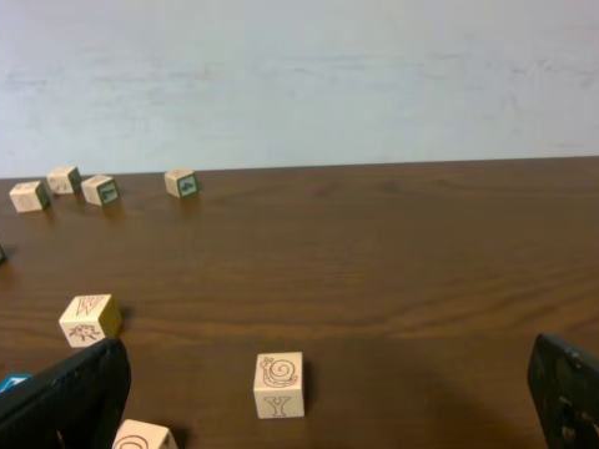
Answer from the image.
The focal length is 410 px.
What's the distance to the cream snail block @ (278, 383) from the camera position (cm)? 25.1
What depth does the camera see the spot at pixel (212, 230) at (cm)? 47.2
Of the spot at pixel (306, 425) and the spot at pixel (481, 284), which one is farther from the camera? spot at pixel (481, 284)
